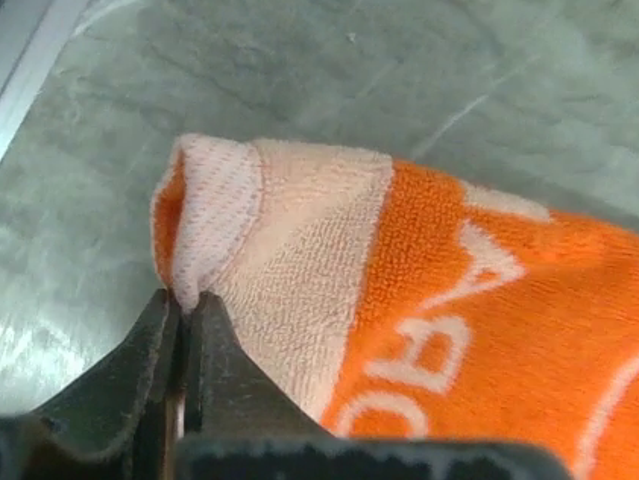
the spot at pixel [607, 397] z distance from camera: 19.8 cm
the spot at pixel [615, 90] distance from lens: 19.0 cm
range to the spot at pixel [339, 221]: 16.3 cm
the spot at pixel [252, 76] distance from lens: 16.9 cm
measured depth of the spot at pixel [613, 378]: 19.7 cm
camera depth of the spot at pixel [157, 81]: 16.5 cm
the spot at pixel [456, 91] z-depth: 18.1 cm
